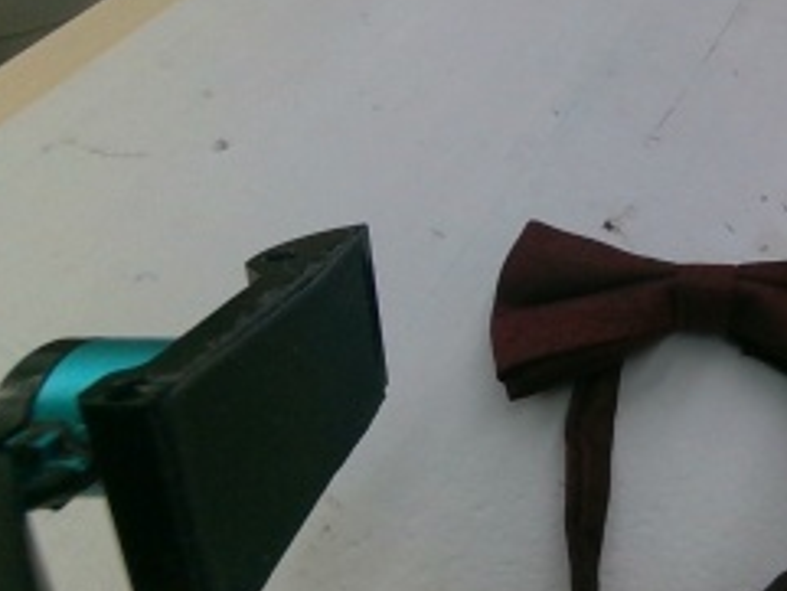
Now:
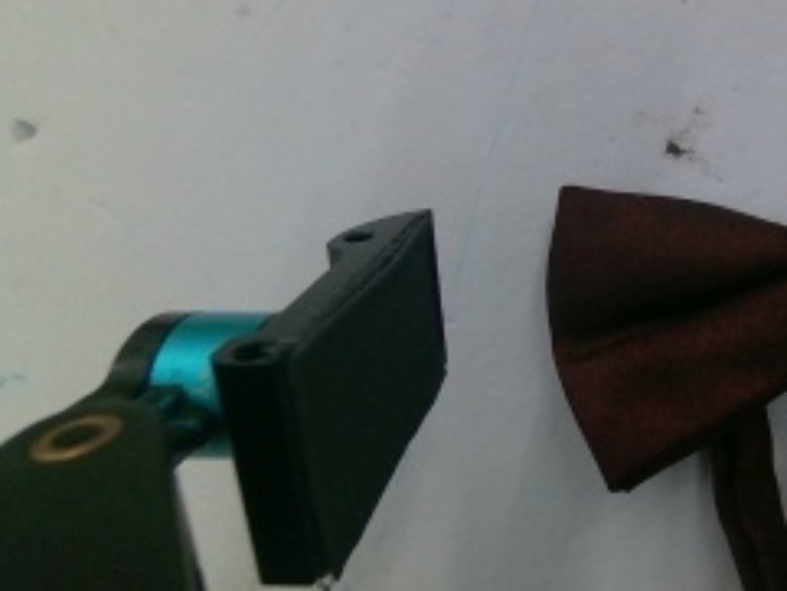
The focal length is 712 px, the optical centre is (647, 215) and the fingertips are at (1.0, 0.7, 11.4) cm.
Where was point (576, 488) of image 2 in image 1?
[484, 404]
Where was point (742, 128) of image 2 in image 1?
[655, 222]
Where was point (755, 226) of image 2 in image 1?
[636, 256]
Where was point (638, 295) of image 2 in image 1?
[552, 279]
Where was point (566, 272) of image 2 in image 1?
[515, 263]
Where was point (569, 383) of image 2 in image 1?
[494, 326]
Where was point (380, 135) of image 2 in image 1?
[433, 185]
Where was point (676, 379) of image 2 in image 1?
[560, 325]
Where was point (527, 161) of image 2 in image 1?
[514, 216]
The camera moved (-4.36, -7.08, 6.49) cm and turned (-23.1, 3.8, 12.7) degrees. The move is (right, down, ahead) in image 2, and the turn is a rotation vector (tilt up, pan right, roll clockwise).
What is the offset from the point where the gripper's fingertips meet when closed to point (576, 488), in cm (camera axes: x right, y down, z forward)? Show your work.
In image 1: (484, 404)
Lens distortion: small
Corrected for the turn = (484, 404) rotated by (23.1, -3.8, -12.7) degrees = (453, 151)
Parallax in y = 151 - 488 = -337 px
Pixels from centre = 151 - 215 = -64 px
Depth = (focal length * move down - pixels from centre * move ahead) / parallax = (712 * (-7.08) - (-64) * 6.49) / (-337) = (-5040.96 - (-415.36)) / (-337) = -4625.6 / (-337) = 13.7 cm
Right of the camera = (x - centre x) * depth / focal length = (576 - 647) * 13.7 / 712 = -1.4 cm
Down from the camera = (y - centre y) * depth / focal length = (488 - 215) * 13.7 / 712 = 5.3 cm
From the fingertips = (right, down, depth) - fingertips = (-1.4, 5.3, 13.7) - (1.0, 0.7, 11.4) = (-2.4, 4.6, 2.3) cm
Would the fingertips close on that exact spot? no
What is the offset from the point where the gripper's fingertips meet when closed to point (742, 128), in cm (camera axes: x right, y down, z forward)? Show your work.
In image 1: (655, 222)
Lens distortion: small
Corrected for the turn = (655, 222) rotated by (23.1, -3.8, -12.7) degrees = (574, -75)
Parallax in y = -75 - 128 = -203 px
Pixels from centre = -75 - 215 = -290 px
Depth = (focal length * move down - pixels from centre * move ahead) / parallax = (712 * (-7.08) - (-290) * 6.49) / (-203) = (-5040.96 - (-1882.1)) / (-203) = -3158.86 / (-203) = 15.6 cm
Right of the camera = (x - centre x) * depth / focal length = (742 - 647) * 15.6 / 712 = 2.1 cm
Down from the camera = (y - centre y) * depth / focal length = (128 - 215) * 15.6 / 712 = -1.9 cm
From the fingertips = (right, down, depth) - fingertips = (2.1, -1.9, 15.6) - (1.0, 0.7, 11.4) = (1.1, -2.6, 4.2) cm
Would the fingertips close on that exact spot? no
